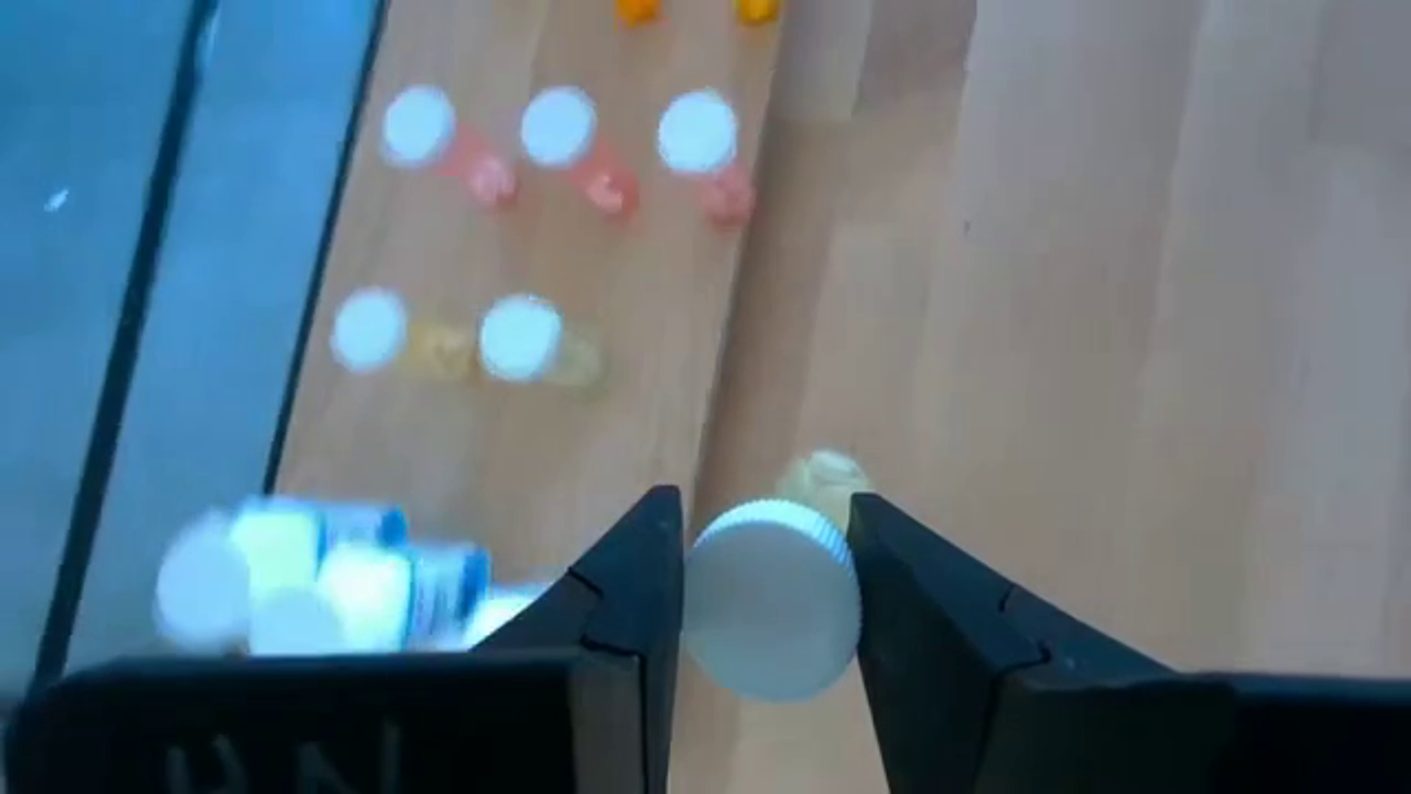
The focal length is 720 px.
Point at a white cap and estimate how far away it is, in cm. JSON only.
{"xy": [772, 620], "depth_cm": 9.9}
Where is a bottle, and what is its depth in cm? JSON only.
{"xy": [536, 351], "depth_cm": 25.2}
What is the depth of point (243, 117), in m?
1.324
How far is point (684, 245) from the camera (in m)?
0.307
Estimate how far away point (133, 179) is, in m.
1.348
